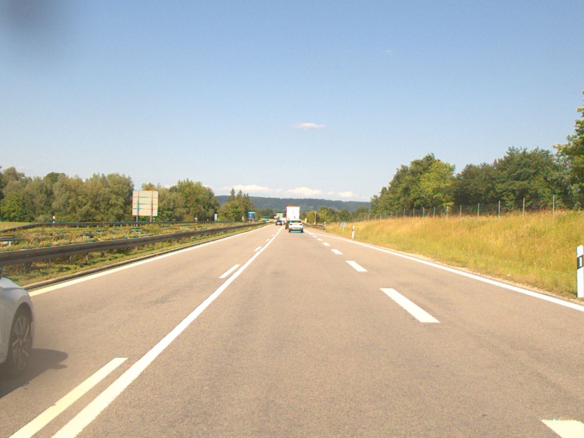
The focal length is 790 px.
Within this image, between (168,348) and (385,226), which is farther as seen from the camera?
(385,226)

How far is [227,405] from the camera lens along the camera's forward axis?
657 cm

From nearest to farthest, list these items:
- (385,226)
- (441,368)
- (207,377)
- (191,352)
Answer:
1. (207,377)
2. (441,368)
3. (191,352)
4. (385,226)

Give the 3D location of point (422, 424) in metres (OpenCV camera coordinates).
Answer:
(0.98, 1.48, 5.93)

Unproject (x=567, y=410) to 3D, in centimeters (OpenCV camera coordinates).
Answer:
(224, 149, 634)

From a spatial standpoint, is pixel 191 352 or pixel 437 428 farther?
pixel 191 352

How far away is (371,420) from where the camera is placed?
605cm

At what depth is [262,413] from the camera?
6231mm

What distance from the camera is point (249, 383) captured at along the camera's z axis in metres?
7.40

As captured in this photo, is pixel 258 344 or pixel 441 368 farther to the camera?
pixel 258 344

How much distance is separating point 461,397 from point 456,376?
996mm

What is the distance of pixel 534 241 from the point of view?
3245 cm

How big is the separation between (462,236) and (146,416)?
3997cm

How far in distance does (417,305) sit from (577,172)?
29.8 m

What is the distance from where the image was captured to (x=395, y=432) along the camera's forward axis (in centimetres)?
570

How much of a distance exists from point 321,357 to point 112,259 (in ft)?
62.3

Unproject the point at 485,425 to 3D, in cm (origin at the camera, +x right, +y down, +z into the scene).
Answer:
(148, 150, 599)

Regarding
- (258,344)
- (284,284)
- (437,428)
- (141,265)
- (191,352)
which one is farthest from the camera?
(141,265)

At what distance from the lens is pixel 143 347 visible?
9.46 m

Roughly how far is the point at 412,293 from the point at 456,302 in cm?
203

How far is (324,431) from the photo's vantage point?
5763 millimetres

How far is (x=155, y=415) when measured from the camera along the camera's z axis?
6297 millimetres

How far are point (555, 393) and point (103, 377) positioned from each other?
4.25 m
